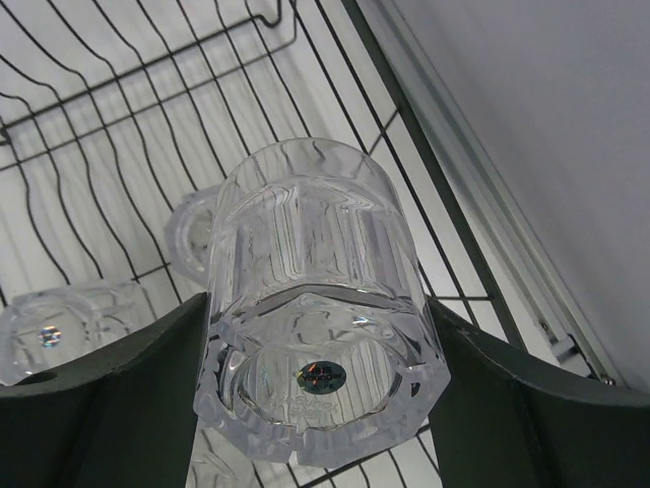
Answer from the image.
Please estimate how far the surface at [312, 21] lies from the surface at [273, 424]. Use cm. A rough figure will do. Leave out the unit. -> 36
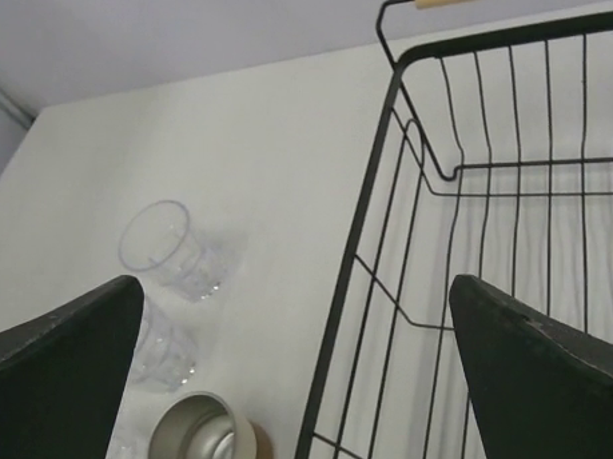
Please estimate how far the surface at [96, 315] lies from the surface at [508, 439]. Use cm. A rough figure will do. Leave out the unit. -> 9
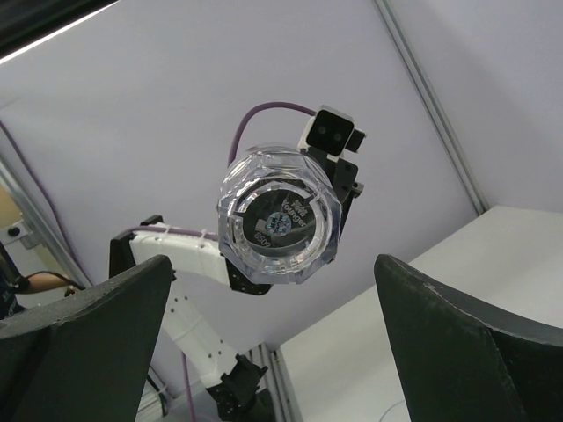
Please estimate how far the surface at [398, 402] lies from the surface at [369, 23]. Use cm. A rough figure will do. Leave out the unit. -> 87
